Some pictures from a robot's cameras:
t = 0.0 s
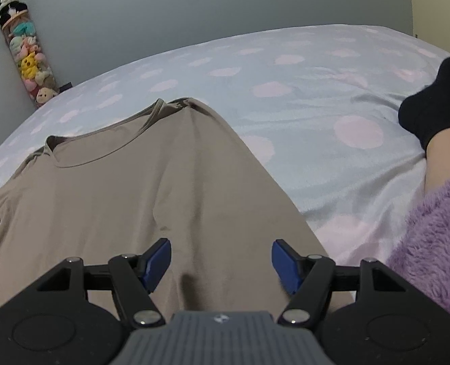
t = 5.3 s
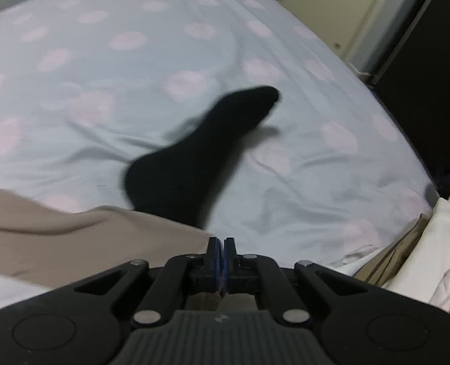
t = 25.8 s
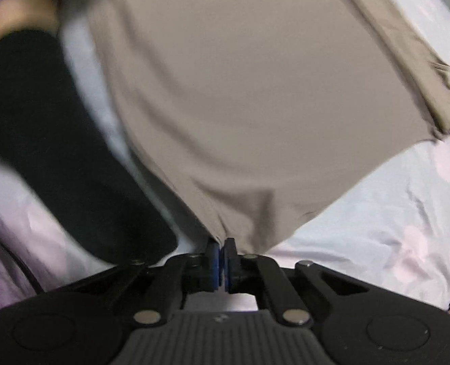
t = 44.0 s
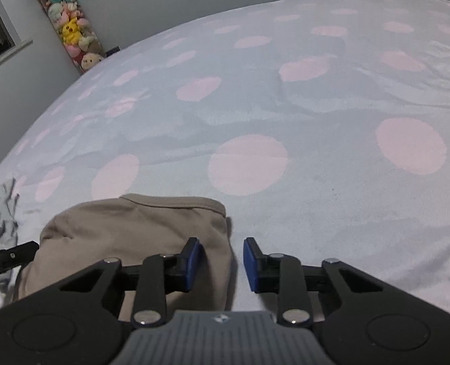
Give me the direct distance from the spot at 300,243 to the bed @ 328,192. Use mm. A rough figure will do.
42 millimeters
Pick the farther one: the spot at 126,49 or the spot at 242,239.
the spot at 126,49
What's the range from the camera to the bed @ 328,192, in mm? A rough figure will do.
159 millimeters
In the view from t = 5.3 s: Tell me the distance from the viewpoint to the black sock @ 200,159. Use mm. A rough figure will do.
265 millimeters
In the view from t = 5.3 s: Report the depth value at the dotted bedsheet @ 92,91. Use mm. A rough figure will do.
318 millimeters
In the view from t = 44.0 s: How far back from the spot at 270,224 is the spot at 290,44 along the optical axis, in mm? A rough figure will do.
193 millimeters
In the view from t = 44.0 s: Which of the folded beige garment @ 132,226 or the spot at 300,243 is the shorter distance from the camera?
the spot at 300,243
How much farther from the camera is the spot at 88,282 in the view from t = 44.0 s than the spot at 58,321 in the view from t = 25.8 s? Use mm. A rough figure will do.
29 millimeters
